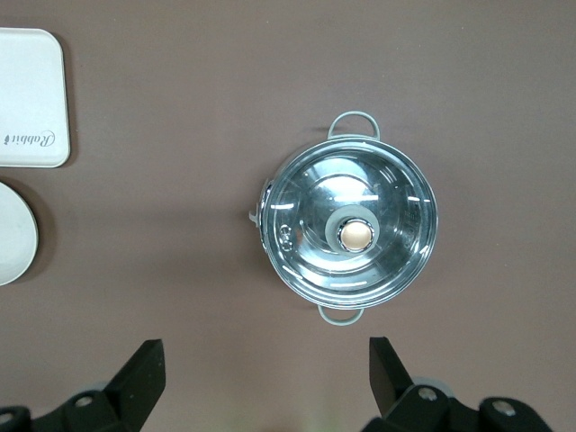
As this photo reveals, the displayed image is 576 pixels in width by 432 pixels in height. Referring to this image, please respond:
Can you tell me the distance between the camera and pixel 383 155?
47.6cm

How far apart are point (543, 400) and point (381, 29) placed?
29.51 inches

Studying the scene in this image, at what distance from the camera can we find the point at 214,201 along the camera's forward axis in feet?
2.004

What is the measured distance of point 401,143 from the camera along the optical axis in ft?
1.937

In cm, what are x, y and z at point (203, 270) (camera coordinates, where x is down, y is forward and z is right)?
(9.6, 63.1, -15.7)

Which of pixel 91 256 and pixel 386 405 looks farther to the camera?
pixel 91 256

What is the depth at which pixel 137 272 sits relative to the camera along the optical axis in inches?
24.92

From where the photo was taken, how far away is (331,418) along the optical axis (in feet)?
2.218

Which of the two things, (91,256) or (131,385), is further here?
(91,256)

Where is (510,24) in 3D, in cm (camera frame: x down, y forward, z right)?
(-31.2, 55.8, 35.6)

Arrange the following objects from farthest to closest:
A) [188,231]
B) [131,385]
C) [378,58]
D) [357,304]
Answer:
[188,231] → [378,58] → [357,304] → [131,385]

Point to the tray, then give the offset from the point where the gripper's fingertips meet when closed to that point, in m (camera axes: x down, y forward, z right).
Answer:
[31, 100], offset (-0.257, 0.416, -0.423)

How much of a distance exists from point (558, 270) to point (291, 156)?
525 mm

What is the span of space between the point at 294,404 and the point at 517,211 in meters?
0.545

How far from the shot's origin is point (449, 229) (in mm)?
614

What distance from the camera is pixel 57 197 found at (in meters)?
0.612

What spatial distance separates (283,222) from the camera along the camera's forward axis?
0.516 metres

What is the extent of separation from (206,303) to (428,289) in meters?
0.408
